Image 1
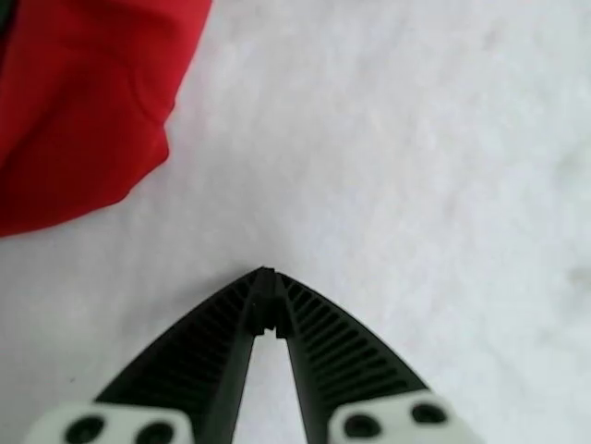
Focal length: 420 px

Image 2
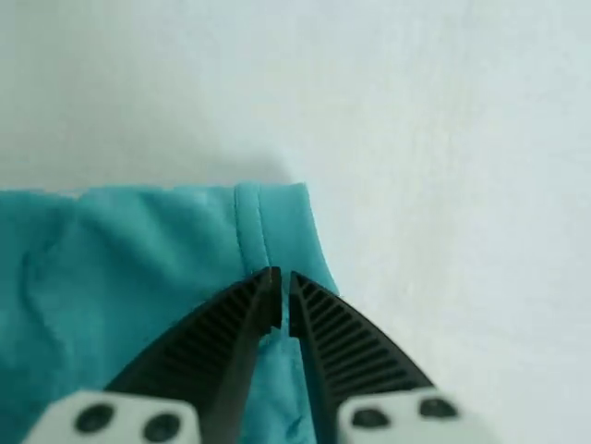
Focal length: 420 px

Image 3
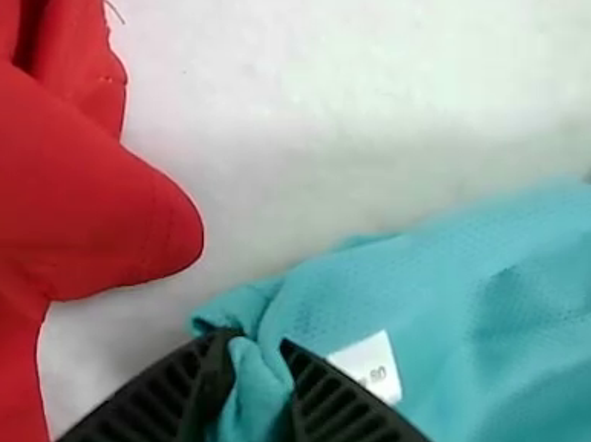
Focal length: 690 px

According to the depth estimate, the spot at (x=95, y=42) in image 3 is 14.9 centimetres from the camera.
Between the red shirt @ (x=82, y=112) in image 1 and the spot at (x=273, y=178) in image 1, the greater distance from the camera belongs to the spot at (x=273, y=178) in image 1.
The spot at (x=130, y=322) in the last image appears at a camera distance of 19.1 centimetres.
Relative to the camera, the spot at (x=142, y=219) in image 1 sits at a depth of 12.5 centimetres.
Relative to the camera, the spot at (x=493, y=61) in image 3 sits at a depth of 17.1 centimetres.
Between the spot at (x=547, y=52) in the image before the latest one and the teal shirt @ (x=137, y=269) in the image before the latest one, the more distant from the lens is the spot at (x=547, y=52) in the image before the latest one.
